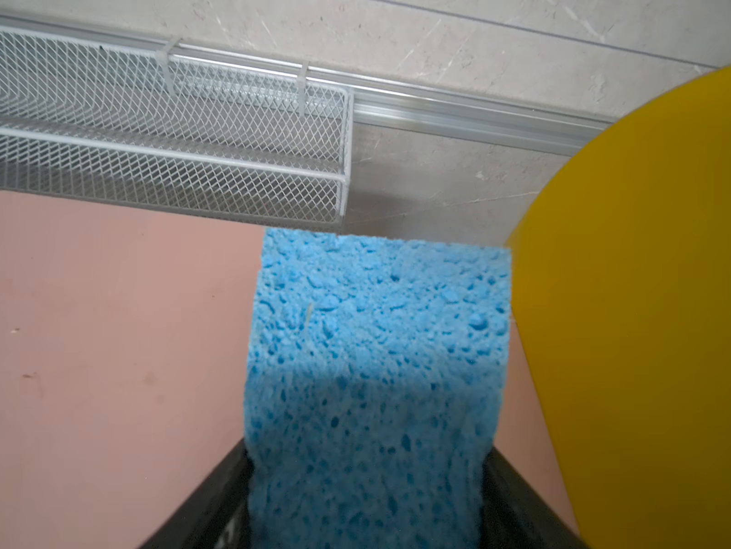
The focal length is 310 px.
Give me the range from the camera to point 585,227.
Around 12.6 cm.
If you measured straight from point 329,49 to the pink top board at 89,333 with a ruler, what would you get?
Around 25.8 cm.
How far from point 511,182 is point 585,227?
Around 26.2 cm.
Does point 641,23 or the pink top board at 89,333 sit farther from the camera?
Point 641,23.
Checking: how far is point 567,171 from my camera right now?
Around 13.8 cm.
